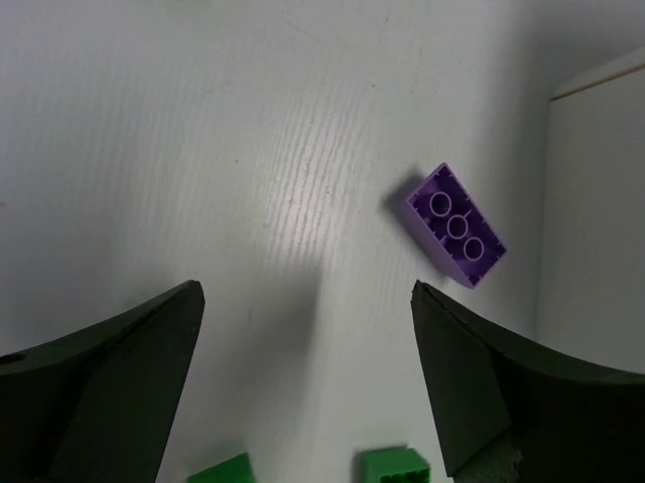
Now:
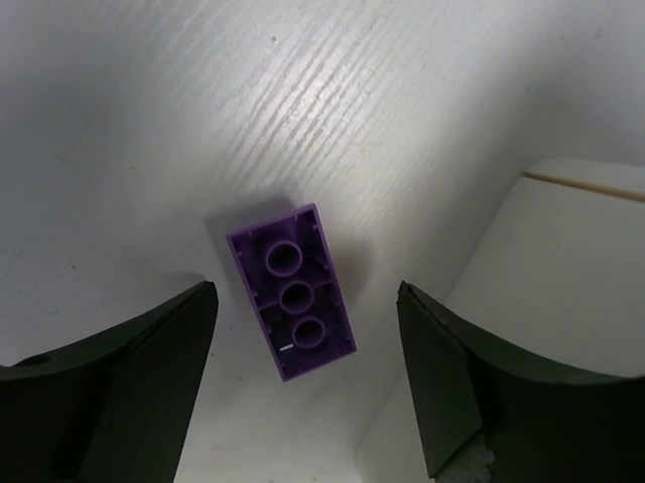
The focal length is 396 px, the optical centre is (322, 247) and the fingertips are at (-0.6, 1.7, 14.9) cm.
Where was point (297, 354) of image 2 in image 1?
[472, 267]
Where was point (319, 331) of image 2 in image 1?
[479, 246]
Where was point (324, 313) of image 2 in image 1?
[478, 232]
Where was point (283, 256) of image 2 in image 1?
[439, 202]
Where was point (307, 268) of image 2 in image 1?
[455, 205]
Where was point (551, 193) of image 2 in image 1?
[587, 98]
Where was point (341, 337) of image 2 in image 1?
[494, 245]
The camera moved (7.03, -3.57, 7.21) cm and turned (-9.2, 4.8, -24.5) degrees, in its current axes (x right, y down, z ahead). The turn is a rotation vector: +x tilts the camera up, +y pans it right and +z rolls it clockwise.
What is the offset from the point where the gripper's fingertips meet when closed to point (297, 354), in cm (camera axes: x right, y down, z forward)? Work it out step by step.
Match in image 1: (472, 267)
Lens distortion: small
With the camera's turn undone = (472, 267) rotated by (9.2, -4.8, 24.5) degrees = (427, 257)
Shift in x = 427 − 297 = 130 px
Pixels from centre = 427 − 322 = 105 px
Depth = (focal length × move right − pixels from centre × move ahead) ÷ shift = (396 × 7.03 − 105 × 7.21) ÷ 130 = (2783.88 − 757.05) ÷ 130 = 2026.83 ÷ 130 = 15.6 cm
Right of the camera = (x − centre x) × depth ÷ focal length = (297 − 322) × 15.6 ÷ 396 = -1.0 cm
Down from the camera = (y − centre y) × depth ÷ focal length = (354 − 247) × 15.6 ÷ 396 = 4.2 cm
From the fingertips = (right, down, depth) − fingertips = (-1.0, 4.2, 15.6) − (-0.6, 1.7, 14.9) = (-0.4, 2.5, 0.7) cm
Between the fingers? no
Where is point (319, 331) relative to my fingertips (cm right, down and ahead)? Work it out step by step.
Match in image 1: (479, 246)
Lens distortion: small
With the camera's turn undone = (479, 246) rotated by (9.2, -4.8, 24.5) degrees = (443, 242)
Shift in x = 443 − 319 = 124 px
Pixels from centre = 443 − 322 = 121 px
Depth = (focal length × move right − pixels from centre × move ahead) ÷ shift = (396 × 7.03 − 121 × 7.21) ÷ 124 = (2783.88 − 872.41) ÷ 124 = 1911.47 ÷ 124 = 15.4 cm
Right of the camera = (x − centre x) × depth ÷ focal length = (319 − 322) × 15.4 ÷ 396 = -0.1 cm
Down from the camera = (y − centre y) × depth ÷ focal length = (331 − 247) × 15.4 ÷ 396 = 3.3 cm
From the fingertips = (right, down, depth) − fingertips = (-0.1, 3.3, 15.4) − (-0.6, 1.7, 14.9) = (0.5, 1.6, 0.5) cm
Between the fingers? maybe
